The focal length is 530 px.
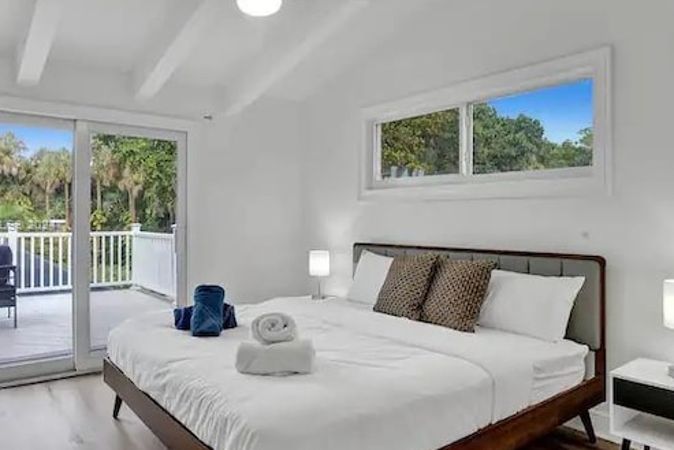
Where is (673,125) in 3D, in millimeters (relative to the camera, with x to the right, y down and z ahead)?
(1819, -542, 2971)

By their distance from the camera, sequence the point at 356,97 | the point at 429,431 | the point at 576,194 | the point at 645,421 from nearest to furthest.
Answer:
1. the point at 429,431
2. the point at 645,421
3. the point at 576,194
4. the point at 356,97

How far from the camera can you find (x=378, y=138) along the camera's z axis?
15.9 ft

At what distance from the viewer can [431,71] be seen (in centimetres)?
424

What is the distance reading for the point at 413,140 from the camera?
179 inches

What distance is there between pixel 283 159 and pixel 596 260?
10.4ft

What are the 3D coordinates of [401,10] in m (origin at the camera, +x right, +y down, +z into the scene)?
(0.50, -1.68, 4.17)

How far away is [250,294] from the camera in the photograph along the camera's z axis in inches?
204

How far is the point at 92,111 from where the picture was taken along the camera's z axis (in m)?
4.19

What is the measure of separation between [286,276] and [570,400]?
3.13 m

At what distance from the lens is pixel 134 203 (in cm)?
448

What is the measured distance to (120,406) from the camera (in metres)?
3.36

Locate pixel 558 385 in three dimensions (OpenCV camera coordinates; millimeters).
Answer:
(1173, 851, 2876)

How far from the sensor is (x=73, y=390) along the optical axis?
377cm

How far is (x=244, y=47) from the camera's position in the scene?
4360 millimetres

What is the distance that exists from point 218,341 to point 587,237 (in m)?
2.30

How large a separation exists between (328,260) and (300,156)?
1.26 meters

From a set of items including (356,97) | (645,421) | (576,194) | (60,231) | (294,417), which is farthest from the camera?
(356,97)

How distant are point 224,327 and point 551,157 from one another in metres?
2.42

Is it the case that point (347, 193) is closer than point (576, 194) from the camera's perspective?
No

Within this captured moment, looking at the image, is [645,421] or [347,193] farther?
[347,193]

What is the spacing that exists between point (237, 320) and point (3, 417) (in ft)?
5.27

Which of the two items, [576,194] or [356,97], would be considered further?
[356,97]
